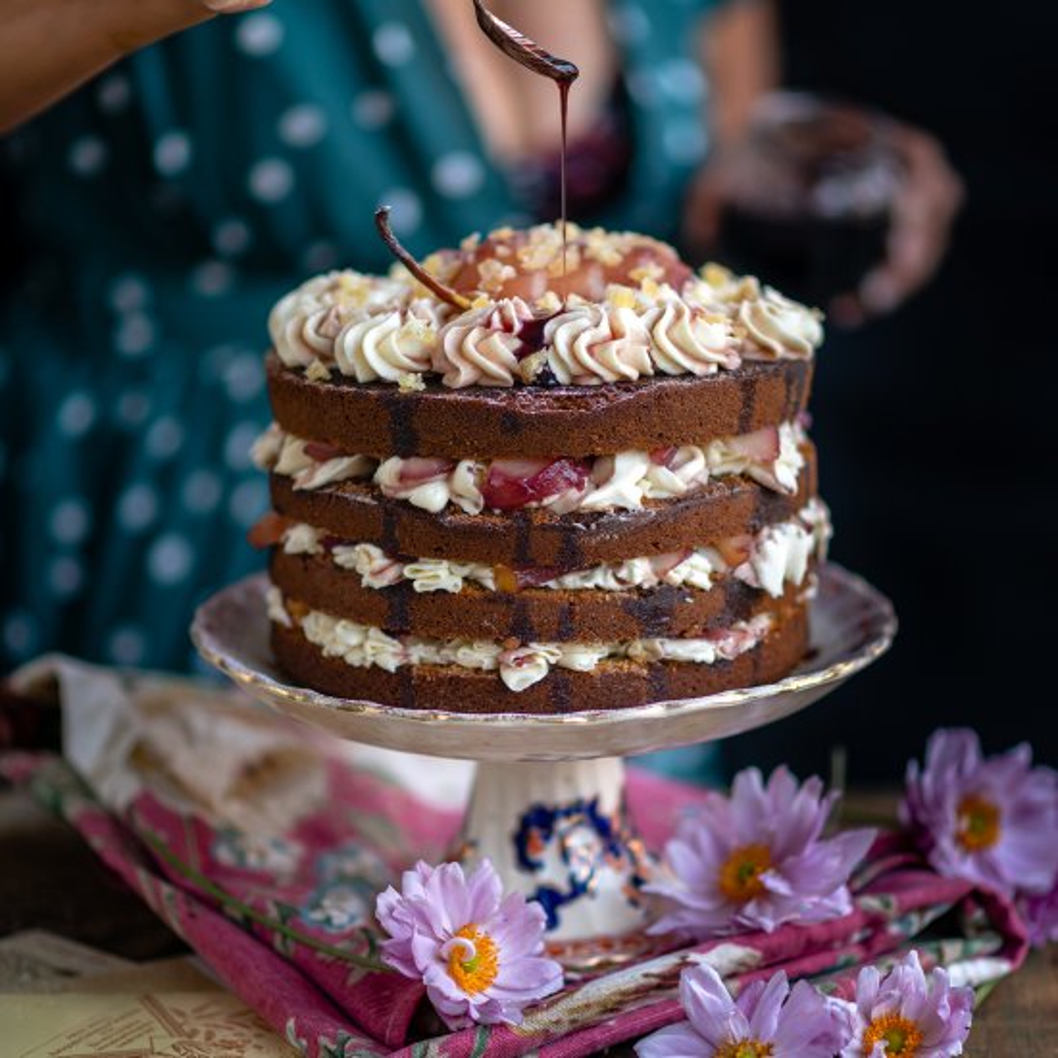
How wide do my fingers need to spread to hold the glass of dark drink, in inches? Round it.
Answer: 3 inches
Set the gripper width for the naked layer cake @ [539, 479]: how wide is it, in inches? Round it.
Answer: 7 inches
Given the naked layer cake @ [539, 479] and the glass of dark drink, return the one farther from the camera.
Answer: the glass of dark drink
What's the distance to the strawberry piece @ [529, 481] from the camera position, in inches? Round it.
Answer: 30 inches
